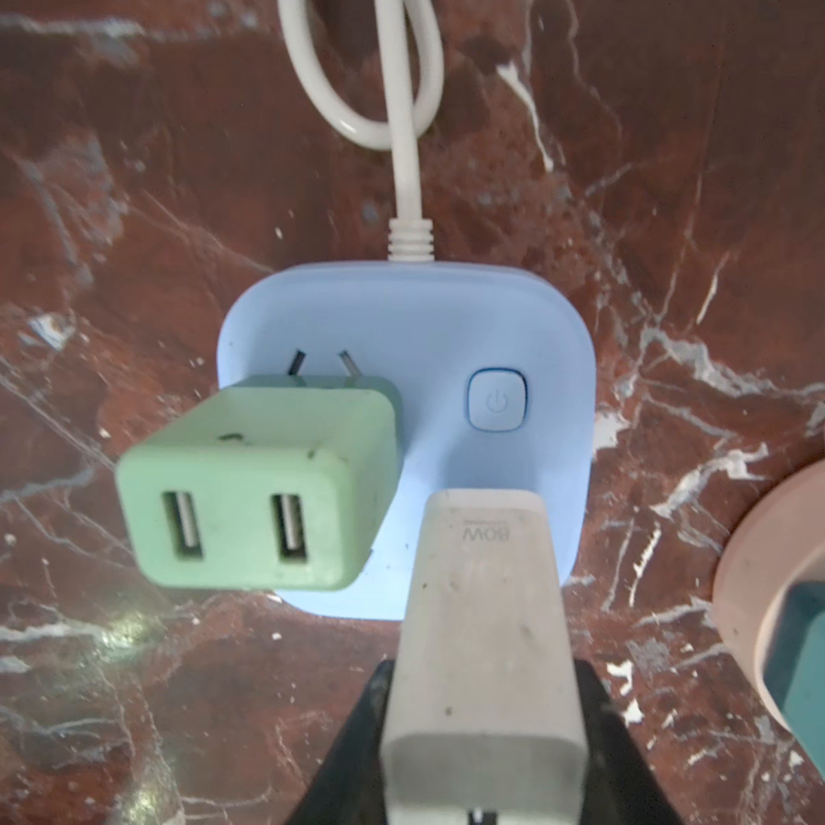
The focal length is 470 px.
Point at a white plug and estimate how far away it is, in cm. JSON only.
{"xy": [482, 749], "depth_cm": 6.6}
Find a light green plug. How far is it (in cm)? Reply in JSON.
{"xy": [257, 491], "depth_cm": 7.7}
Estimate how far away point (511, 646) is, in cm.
7.7
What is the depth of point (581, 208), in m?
0.13
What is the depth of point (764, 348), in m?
0.15
